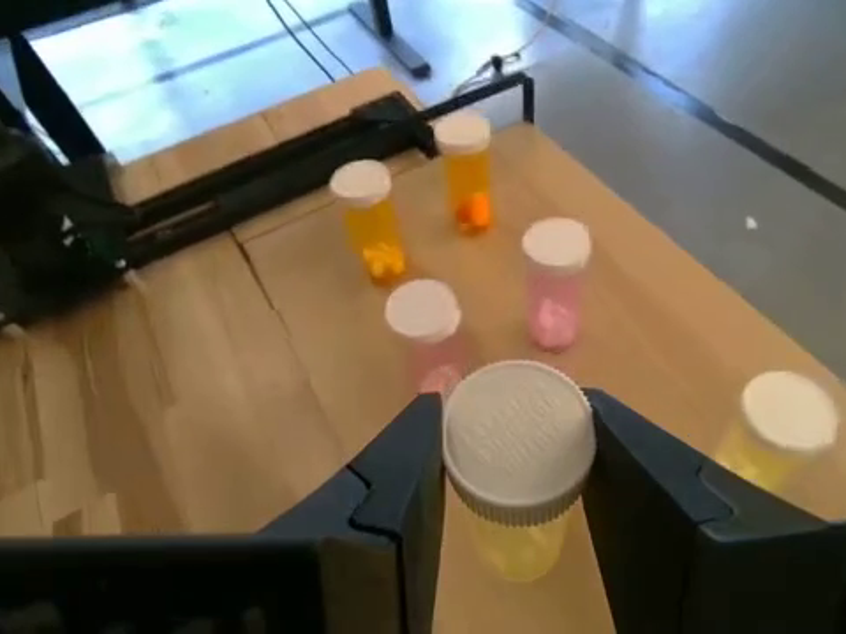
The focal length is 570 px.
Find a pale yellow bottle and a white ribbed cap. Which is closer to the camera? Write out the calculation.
Pale yellow bottle: at (783, 428), depth: about 16.6 cm
White ribbed cap: at (517, 462), depth: about 8.7 cm
Comparison: 8.7 < 16.6
Closer: white ribbed cap
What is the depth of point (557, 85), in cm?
218.2
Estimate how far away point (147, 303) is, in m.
0.514
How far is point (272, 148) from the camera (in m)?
0.613
